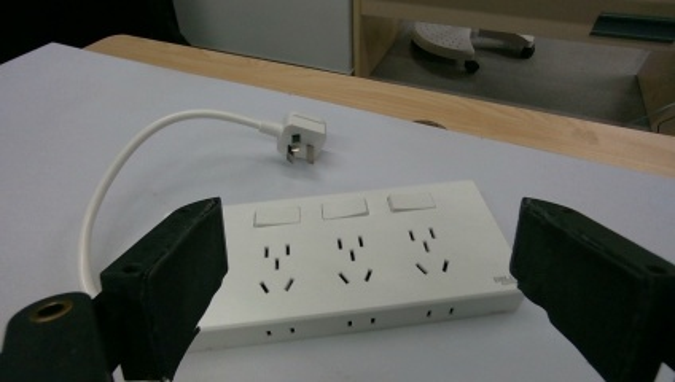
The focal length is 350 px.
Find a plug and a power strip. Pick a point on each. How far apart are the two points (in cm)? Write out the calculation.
Plug: at (301, 134), depth ≈ 27.8 cm
Power strip: at (381, 258), depth ≈ 20.0 cm
Difference across the image ≈ 10.0 cm
Depth difference = 27.8 − 20.0 = 7.8 cm
Straight-line distance = √(difference across the image² + depth difference²) = √(10.0² + 7.8²) = 12.7 cm
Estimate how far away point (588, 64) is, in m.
1.725
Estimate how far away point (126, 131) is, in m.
0.343
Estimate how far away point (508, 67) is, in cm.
172.5
